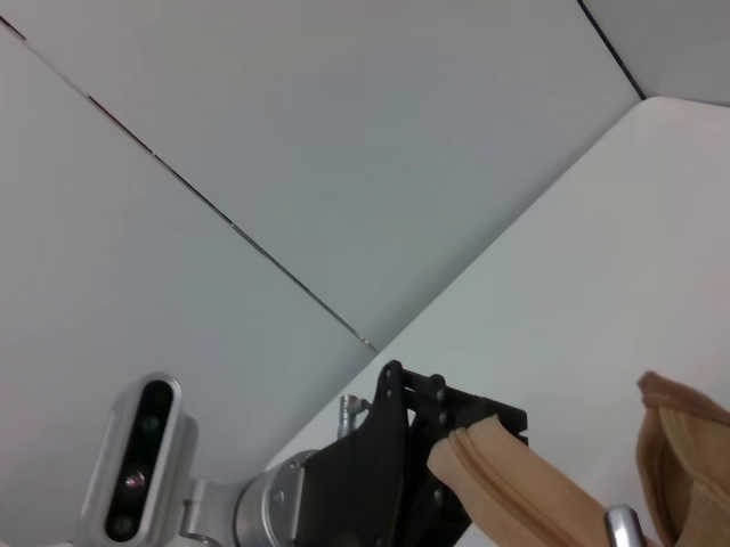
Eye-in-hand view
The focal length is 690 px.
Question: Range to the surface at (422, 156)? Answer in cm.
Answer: 71.7

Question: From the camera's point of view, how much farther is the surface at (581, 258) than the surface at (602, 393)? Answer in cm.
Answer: 12.2

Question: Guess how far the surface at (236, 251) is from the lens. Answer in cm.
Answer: 69.9

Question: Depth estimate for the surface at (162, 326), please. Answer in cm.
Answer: 70.6

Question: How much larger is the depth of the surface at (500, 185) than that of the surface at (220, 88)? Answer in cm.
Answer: 11.7

